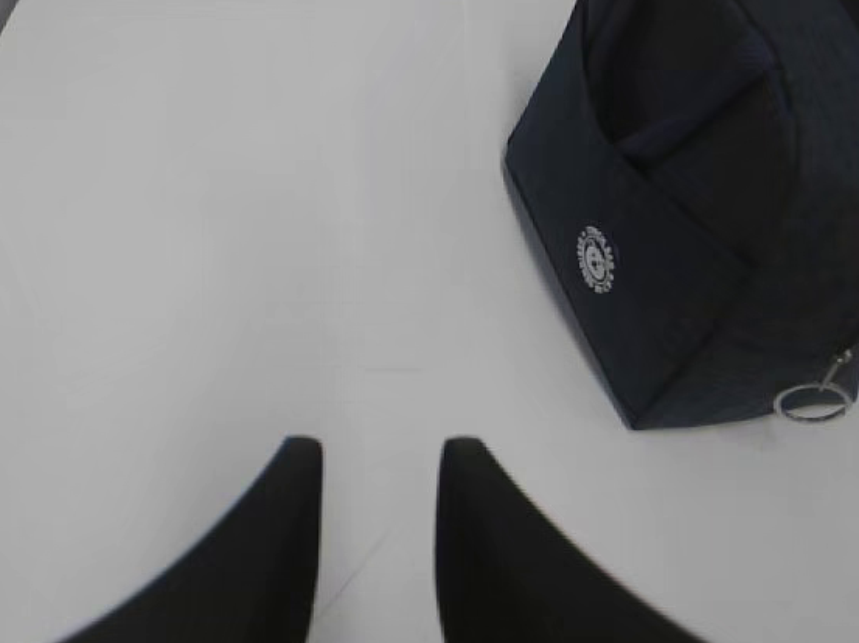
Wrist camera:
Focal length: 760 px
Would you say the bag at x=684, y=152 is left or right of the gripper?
right
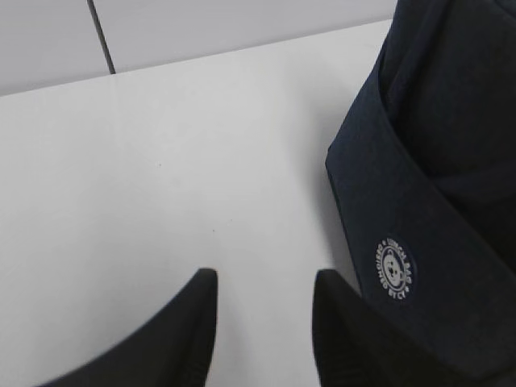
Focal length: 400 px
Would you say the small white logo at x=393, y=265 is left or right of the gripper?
right
